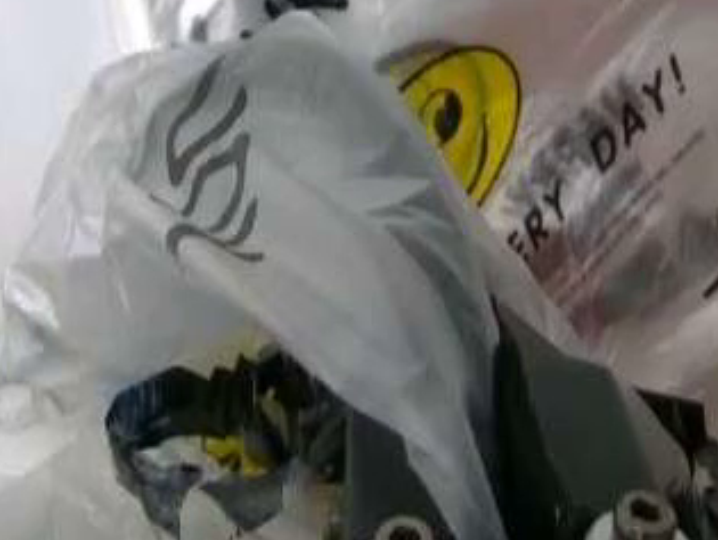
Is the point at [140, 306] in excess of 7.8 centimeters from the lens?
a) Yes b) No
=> a
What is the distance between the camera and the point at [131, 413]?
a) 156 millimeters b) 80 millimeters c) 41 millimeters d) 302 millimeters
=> a
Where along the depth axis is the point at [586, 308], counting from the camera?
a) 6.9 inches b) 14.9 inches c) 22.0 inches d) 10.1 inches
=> b
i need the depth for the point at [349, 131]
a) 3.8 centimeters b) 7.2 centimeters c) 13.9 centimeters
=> c
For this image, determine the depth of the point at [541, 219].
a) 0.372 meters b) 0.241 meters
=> a
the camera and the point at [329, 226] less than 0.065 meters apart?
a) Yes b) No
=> b
